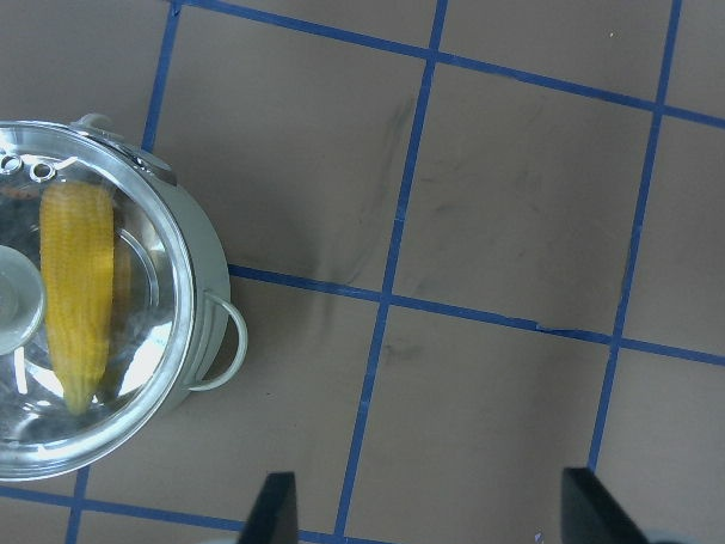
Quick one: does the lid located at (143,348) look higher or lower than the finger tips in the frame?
In the frame, the lid located at (143,348) appears higher than the finger tips.
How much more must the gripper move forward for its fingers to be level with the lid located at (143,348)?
That'd be 30.6 centimeters.
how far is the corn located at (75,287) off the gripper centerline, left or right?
Approximately 24.7 centimeters to the left.
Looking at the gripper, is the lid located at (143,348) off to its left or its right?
Left, no doubt.
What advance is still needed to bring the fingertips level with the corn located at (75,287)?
About 26.2 centimeters.
